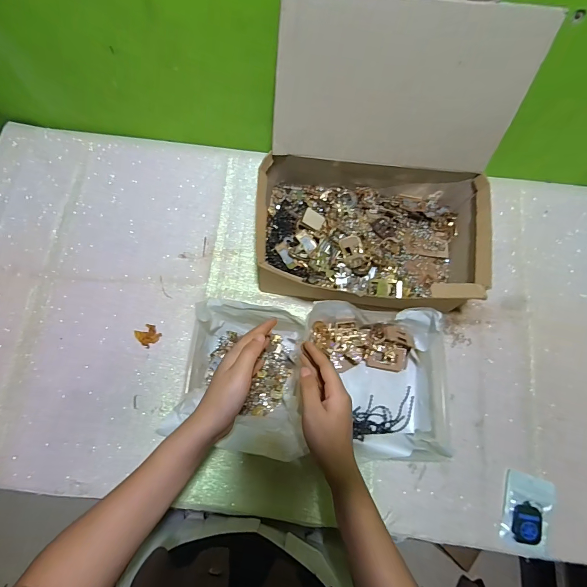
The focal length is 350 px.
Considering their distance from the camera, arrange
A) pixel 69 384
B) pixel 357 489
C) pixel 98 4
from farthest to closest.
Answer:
1. pixel 69 384
2. pixel 98 4
3. pixel 357 489

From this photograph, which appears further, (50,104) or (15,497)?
(15,497)

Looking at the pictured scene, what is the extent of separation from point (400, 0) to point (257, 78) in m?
0.197

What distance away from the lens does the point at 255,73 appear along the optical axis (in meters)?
0.497

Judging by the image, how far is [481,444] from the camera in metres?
0.532

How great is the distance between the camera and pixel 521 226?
64.2 centimetres

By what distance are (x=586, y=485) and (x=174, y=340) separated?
644 millimetres

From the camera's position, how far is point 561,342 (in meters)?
0.583

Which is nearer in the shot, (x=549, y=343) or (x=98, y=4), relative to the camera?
(x=98, y=4)

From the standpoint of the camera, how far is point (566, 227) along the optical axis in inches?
25.33

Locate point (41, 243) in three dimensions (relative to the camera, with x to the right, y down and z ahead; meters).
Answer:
(-0.433, -0.084, 0.575)

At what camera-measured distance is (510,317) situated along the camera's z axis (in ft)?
1.939

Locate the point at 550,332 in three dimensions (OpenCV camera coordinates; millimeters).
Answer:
(410, 64, 585)

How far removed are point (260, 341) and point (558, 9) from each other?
477 millimetres

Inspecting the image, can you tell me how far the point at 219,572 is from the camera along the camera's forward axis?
31.1cm

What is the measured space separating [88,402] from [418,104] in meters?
0.637

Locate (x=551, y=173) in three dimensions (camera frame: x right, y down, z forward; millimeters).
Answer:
(448, -210, 649)

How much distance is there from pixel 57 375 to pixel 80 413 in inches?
2.83

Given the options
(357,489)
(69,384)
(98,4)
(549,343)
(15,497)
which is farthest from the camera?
(15,497)

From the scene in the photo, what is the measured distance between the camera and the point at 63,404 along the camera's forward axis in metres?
0.511

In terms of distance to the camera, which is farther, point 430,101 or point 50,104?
point 50,104

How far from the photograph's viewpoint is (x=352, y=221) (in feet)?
1.890

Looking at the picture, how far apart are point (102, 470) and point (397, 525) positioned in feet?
1.400
